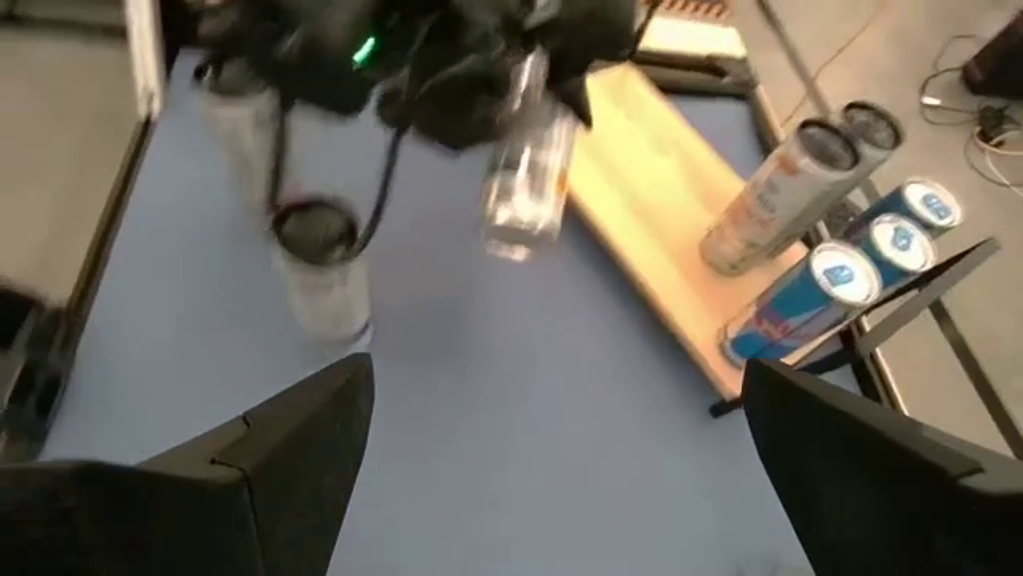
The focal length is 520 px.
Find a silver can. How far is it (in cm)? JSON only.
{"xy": [314, 224], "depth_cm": 32.7}
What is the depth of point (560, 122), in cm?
33.3
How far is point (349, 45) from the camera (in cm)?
22.4
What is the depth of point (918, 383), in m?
1.463
